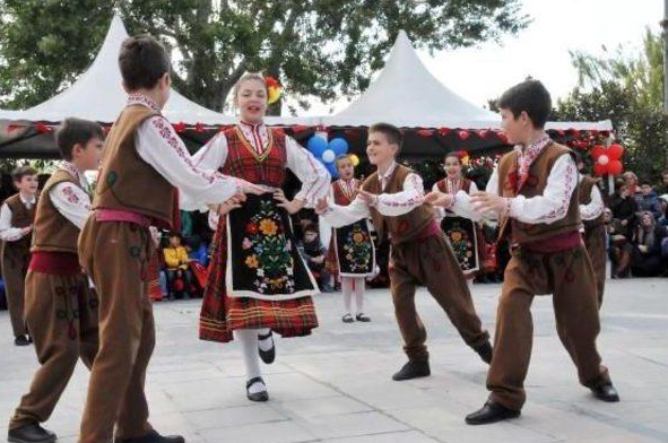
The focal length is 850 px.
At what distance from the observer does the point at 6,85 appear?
19.1 metres

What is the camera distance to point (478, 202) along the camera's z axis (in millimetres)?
3834

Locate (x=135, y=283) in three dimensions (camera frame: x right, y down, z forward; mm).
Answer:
(-752, 233, 3230)

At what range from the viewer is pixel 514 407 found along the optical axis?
393 cm

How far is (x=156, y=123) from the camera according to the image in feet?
10.6

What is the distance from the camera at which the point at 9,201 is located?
7562 mm

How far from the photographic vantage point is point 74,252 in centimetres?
385

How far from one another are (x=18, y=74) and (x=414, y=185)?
47.6ft

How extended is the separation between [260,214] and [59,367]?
132cm

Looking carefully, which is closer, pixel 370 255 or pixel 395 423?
pixel 395 423

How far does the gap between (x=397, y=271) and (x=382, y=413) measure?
117 cm

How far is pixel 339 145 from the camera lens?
11.1 meters

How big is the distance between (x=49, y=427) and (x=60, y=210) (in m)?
1.07

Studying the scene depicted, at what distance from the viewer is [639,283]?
11395 millimetres

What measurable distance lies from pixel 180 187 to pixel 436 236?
2193 millimetres

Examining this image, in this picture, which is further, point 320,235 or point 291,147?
point 320,235

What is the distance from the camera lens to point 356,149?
13608mm

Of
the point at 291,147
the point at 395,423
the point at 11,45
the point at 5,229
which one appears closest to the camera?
the point at 395,423

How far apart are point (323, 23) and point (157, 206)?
16183 millimetres

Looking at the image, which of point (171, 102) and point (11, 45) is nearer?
point (171, 102)

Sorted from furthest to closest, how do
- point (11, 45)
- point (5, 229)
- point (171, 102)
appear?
point (11, 45)
point (171, 102)
point (5, 229)

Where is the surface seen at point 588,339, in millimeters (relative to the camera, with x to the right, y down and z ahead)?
(1248, 580, 4195)

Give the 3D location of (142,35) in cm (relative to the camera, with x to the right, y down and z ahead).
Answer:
(-76, -74, 339)
